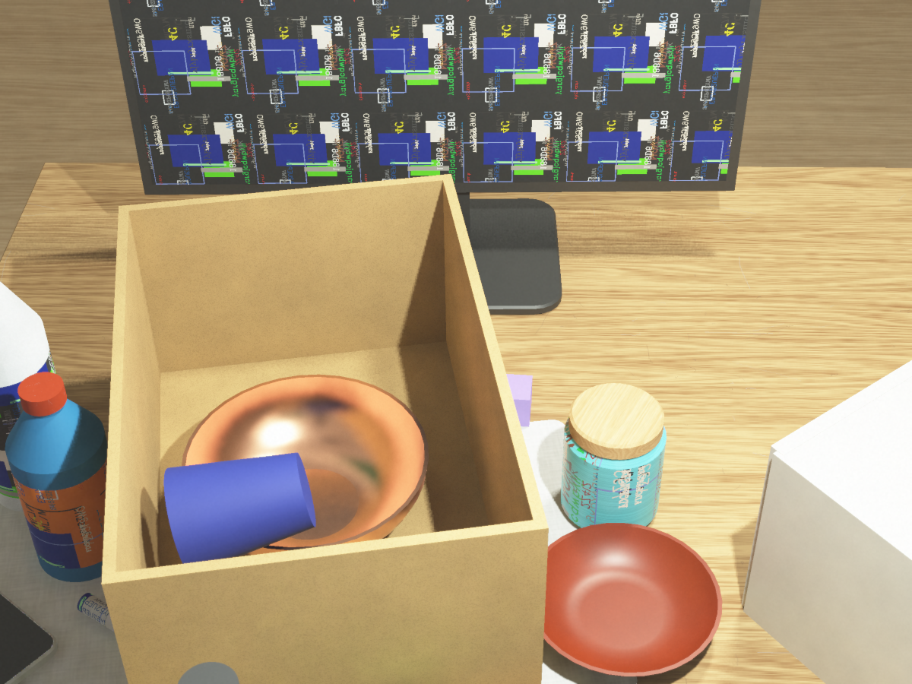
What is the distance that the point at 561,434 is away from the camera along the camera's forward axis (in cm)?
113.5

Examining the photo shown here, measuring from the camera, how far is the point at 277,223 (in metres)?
1.114

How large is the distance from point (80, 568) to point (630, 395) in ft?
1.366

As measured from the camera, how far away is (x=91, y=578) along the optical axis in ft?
3.363

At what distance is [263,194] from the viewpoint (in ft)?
3.606

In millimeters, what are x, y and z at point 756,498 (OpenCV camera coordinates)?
(231, 120, 1081)

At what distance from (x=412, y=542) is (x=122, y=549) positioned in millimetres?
177

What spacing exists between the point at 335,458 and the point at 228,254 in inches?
7.26

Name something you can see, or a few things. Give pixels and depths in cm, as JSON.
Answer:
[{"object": "bowl", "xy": [628, 600], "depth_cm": 100.1}]

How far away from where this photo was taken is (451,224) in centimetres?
108.5

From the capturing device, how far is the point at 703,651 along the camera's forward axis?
973 millimetres

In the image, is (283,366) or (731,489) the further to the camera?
(283,366)

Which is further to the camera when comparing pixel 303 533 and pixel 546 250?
pixel 546 250

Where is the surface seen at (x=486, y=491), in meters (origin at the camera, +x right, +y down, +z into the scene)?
(0.022, 0.112, 1.055)

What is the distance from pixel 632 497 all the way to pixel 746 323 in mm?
286

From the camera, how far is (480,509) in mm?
1070

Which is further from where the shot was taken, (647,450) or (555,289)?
(555,289)

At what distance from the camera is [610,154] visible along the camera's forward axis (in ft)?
4.058
